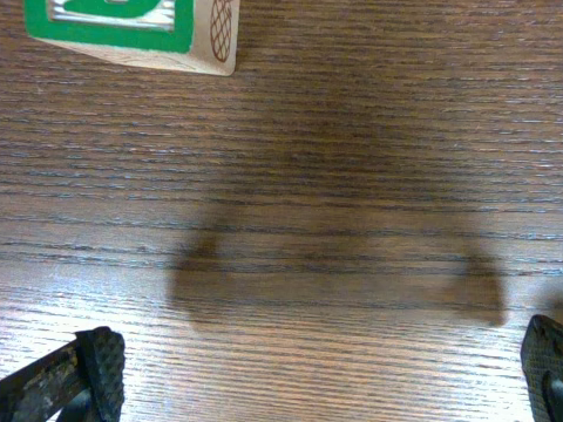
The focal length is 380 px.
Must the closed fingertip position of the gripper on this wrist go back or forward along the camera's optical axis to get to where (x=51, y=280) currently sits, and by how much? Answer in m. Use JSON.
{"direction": "forward", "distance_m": 0.022}

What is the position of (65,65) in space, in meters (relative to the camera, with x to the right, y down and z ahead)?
(-0.056, -0.038, 0.103)

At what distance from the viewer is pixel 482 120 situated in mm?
91

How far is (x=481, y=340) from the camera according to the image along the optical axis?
4.02 inches

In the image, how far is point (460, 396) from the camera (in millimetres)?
107

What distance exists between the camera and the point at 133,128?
0.104 meters

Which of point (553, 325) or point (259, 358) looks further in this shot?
point (259, 358)

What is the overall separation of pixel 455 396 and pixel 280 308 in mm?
57

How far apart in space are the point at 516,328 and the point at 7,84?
0.153 metres

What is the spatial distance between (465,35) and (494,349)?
0.275 feet

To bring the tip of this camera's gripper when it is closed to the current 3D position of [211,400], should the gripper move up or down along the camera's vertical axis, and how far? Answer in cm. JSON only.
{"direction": "down", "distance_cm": 2.4}

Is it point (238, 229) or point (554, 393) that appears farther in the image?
point (238, 229)

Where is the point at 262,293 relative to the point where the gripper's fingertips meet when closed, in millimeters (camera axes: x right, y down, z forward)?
(-12, -11, 14)

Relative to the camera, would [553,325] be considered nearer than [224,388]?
Yes

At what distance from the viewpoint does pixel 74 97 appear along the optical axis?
0.105 m

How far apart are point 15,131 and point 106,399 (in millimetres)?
75

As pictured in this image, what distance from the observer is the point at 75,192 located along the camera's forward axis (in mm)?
110

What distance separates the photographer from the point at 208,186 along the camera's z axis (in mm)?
104

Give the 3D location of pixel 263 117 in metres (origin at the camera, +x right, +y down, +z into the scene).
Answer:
(-0.004, -0.024, 0.098)

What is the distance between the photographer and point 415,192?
96 mm

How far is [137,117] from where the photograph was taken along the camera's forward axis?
103 mm

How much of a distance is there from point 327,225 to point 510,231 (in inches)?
1.89

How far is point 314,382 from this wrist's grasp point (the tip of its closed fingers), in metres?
0.025

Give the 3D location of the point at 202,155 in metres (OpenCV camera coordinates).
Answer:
(-0.021, -0.015, 0.103)

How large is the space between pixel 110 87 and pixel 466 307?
4.41 inches
